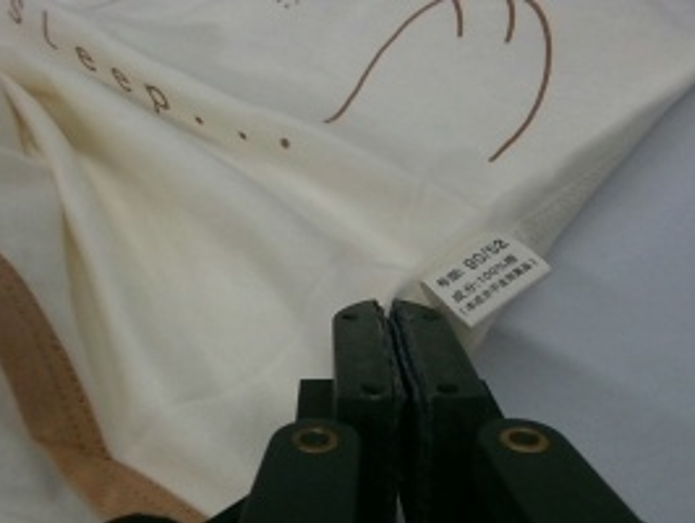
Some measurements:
Query: Let's figure out how wide the small white care label is. No need to be exact. Reply in plain English.
Result: roughly 12 millimeters
Query: please estimate depth for the garment
No need to be exact. Reply in plain English.
Result: 133 millimeters.
Query: What's the range from the camera to the small white care label? No need to be exact. Reply in plain English.
Result: Looks like 98 millimeters.
Query: Please estimate how far the garment at (194, 171) lies from the small white care label at (492, 268). No need to be exact. Reply in plain English.
Result: 74 millimeters
